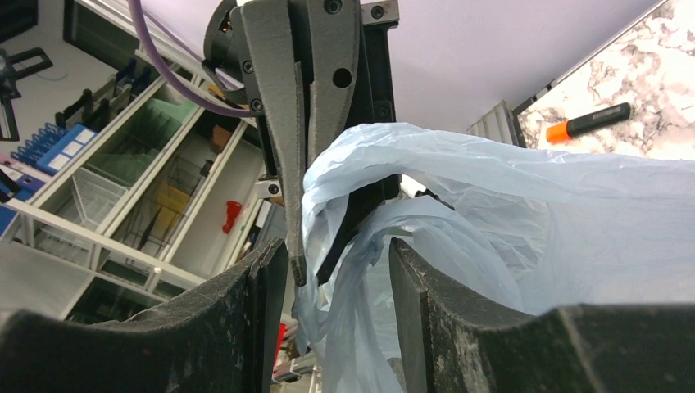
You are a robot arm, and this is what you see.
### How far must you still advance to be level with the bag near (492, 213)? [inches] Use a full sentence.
In the gripper's forward direction, the gap from the tips to the bag near (492, 213) measures 0.5 in.

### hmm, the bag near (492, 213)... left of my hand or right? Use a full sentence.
With respect to the fingers, the bag near (492, 213) is located on the right.

